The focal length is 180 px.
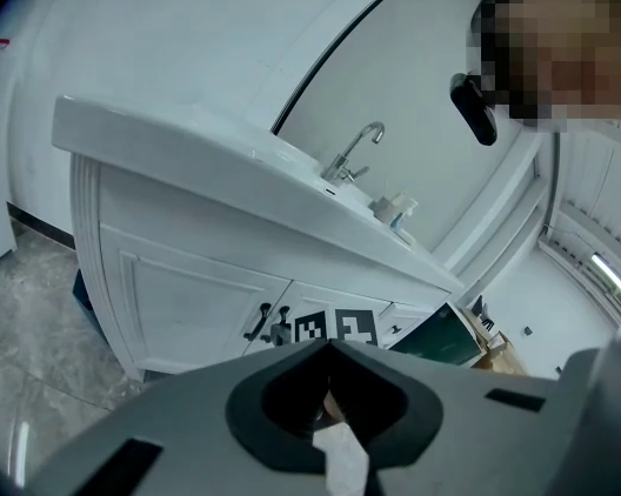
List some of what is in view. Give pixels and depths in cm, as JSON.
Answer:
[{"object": "counter", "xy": [218, 161], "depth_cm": 13.4}, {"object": "faucet", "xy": [336, 167], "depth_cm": 60.5}]

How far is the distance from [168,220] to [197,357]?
38.3cm

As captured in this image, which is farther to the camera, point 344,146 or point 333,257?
point 344,146

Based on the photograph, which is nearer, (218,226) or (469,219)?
(218,226)

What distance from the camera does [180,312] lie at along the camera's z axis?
0.270 m

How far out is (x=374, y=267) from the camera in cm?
31.2

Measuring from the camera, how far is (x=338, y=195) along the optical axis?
62.5cm

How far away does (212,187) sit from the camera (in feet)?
0.474

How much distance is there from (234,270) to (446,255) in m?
1.671

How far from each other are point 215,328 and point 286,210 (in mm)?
291

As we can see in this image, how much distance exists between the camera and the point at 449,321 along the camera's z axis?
661 millimetres

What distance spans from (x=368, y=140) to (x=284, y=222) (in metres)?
0.810

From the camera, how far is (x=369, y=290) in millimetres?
359

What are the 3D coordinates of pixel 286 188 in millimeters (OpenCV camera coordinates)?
(-23, -57, 165)

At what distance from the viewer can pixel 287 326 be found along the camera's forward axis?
30.1cm

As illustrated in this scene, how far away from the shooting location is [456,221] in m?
1.264

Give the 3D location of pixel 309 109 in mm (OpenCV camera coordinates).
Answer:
(-12, -573, 636)

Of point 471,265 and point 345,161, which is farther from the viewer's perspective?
point 471,265
